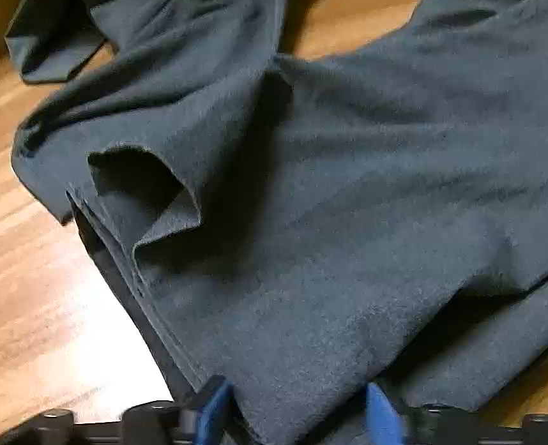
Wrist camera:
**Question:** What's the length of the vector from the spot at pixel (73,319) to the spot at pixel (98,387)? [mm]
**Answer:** 44 millimeters

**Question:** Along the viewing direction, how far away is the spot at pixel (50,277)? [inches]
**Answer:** 10.3 inches

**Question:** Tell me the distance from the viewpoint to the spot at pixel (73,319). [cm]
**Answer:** 24.4 centimeters

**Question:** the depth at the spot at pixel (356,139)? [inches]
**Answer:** 9.7 inches

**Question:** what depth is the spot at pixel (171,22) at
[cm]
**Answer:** 38.8 centimeters

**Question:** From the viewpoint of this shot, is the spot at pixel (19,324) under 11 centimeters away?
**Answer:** no

